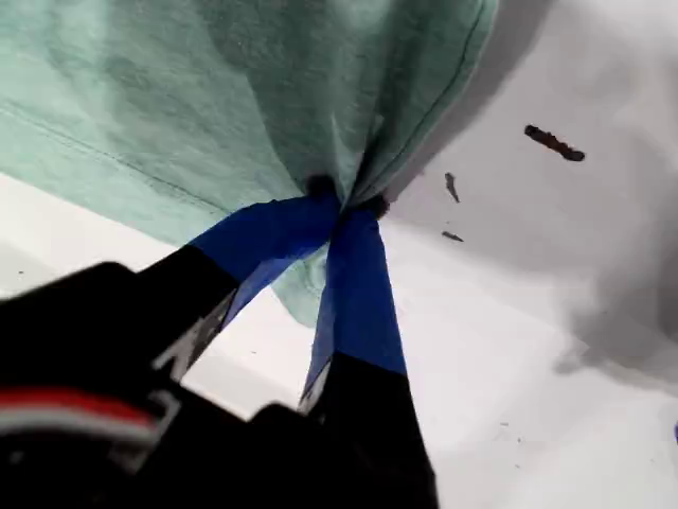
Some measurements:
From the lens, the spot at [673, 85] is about 0.115 m away.
